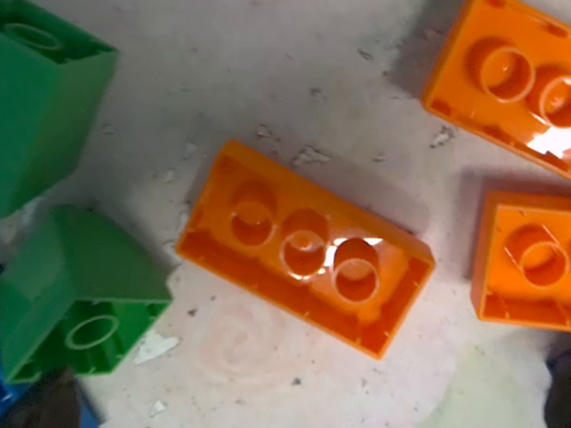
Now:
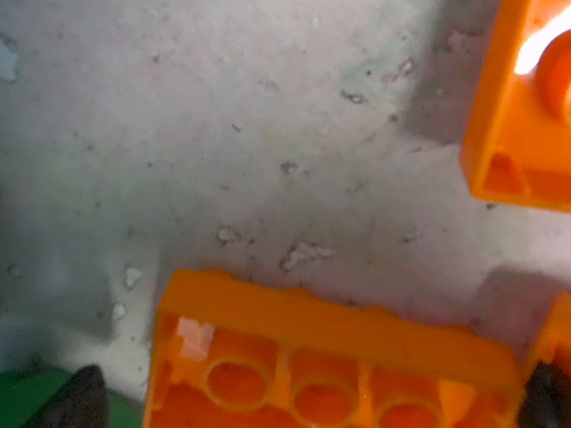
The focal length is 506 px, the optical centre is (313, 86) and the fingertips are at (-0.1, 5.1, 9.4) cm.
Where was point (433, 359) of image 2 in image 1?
[382, 234]
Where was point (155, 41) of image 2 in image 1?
out of view
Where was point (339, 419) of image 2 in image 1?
[309, 270]
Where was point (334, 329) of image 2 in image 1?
[323, 199]
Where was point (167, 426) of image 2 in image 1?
[192, 251]
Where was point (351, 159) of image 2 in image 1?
[354, 95]
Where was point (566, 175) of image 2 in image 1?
[477, 124]
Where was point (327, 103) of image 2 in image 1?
[349, 55]
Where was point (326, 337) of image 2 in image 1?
[316, 203]
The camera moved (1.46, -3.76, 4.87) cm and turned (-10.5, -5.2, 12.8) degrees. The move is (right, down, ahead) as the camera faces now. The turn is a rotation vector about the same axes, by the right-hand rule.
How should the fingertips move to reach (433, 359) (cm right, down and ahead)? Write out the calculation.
Same point in image 1: (382, 234)
Lens distortion: small
Without the rotation = (382, 234) rotated by (10.5, 5.2, -12.8) degrees = (447, 116)
Disparity in y = 116 - 359 = -243 px
Pixels from centre = 116 - 86 = 30 px
Depth = (focal length · move down - pixels from centre · move ahead) / disparity = (506 · (-3.76) - 30 · 4.87) / (-243) = (-1902.56 - 146.1) / (-243) = -2048.66 / (-243) = 8.4 cm
Right of the camera ≈ 2.0 cm
Down from the camera ≈ 4.2 cm
Offset = (right, down, depth) - fingertips = (2.0, 4.2, 8.4) - (-0.1, 5.1, 9.4) = (2.1, -0.9, -1.0) cm
If I closed now, would that point be between the fingertips? maybe
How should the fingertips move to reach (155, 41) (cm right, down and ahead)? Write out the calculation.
Same point in image 1: out of view, so can't triangulate
Depth by eye ≈ 7.9 cm
Right of the camera = (x - centre x) · depth / focal length = (155 - 313) · 7.9 / 506 = -2.5 cm
Down from the camera = (y - centre y) · depth / focal length = (41 - 86) · 7.9 / 506 = -0.7 cm
Offset = (right, down, depth) - fingertips = (-2.5, -0.7, 7.9) - (-0.1, 5.1, 9.4) = (-2.4, -5.8, -1.5) cm
If I closed now, would that point be between the fingertips? no
